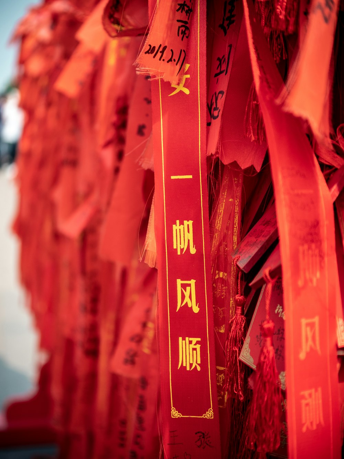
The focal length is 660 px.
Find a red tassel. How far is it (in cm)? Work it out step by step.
Pixel: (265, 390)
Edges: (264, 452), (267, 271)
Size in the image = sqrt((267 - 264)**2 + (452 - 271)**2) = 181 px
Physical size ~ 16.5 cm
Distance = focal length * physical size / size in the image = 660 * 16.5 / 181 = 60.2 cm
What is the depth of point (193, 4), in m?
0.645
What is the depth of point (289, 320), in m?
0.568
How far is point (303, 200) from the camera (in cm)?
59.1
